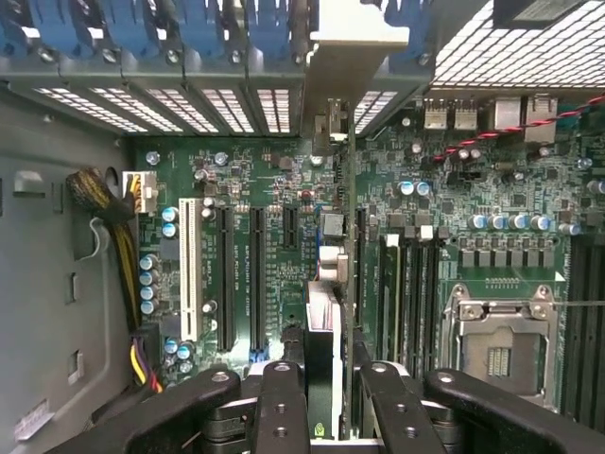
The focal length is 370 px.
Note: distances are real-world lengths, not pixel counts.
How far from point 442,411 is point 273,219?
15.6 centimetres

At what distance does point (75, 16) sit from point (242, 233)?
143 mm

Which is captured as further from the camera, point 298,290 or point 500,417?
point 298,290

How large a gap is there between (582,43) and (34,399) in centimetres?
25.7

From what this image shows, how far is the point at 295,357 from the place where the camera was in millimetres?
123

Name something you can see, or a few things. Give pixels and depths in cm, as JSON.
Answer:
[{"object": "gpu", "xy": [326, 351], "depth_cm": 11.6}, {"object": "green motherboard", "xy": [256, 181], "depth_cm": 23.0}, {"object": "bare CPU socket", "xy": [496, 351], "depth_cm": 23.9}]

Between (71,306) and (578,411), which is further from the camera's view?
(578,411)

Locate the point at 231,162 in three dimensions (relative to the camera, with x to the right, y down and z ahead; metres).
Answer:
(-0.043, -0.043, 0.229)

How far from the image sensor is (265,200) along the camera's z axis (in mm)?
231

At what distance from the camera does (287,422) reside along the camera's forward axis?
0.261 feet

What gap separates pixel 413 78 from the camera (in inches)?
4.87

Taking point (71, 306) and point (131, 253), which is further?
point (131, 253)

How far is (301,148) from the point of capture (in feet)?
0.752

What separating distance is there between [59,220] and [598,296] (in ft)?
1.027

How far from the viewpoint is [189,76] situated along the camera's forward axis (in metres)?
0.122

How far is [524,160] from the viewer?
23.2cm

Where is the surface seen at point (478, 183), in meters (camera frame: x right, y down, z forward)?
(0.111, -0.031, 0.232)

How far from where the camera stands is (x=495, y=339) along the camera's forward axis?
237 mm
